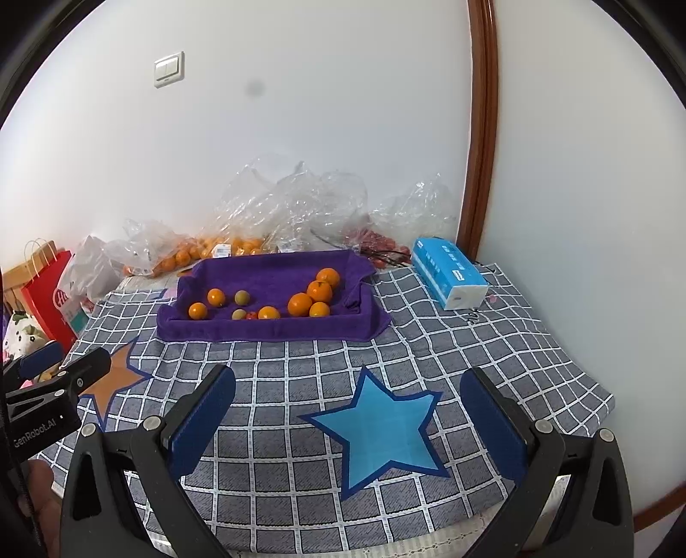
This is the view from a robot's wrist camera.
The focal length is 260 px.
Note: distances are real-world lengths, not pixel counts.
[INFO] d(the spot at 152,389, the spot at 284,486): 232 mm
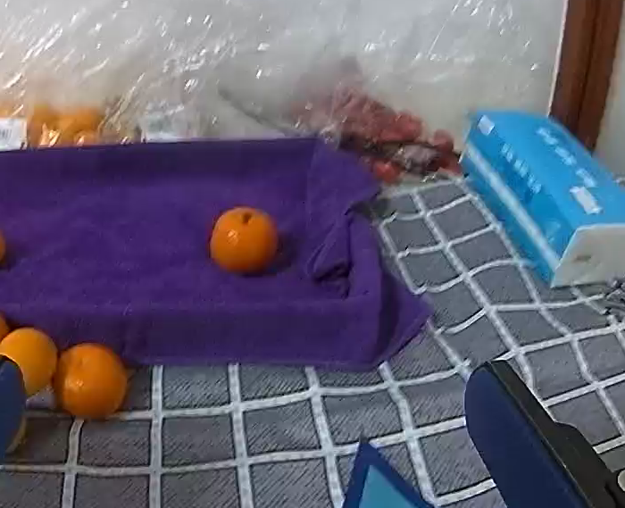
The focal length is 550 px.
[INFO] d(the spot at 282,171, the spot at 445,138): 169 mm
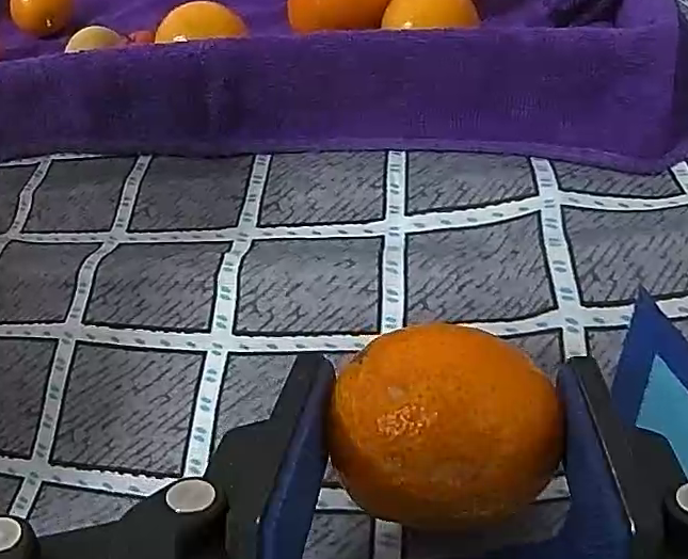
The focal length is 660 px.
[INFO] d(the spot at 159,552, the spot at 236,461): 21 mm
